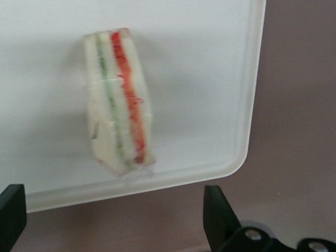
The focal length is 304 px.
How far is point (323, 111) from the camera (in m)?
0.445
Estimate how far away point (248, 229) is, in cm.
10.6
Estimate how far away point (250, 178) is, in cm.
45.2
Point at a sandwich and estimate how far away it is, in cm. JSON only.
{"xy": [118, 103], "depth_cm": 29.3}
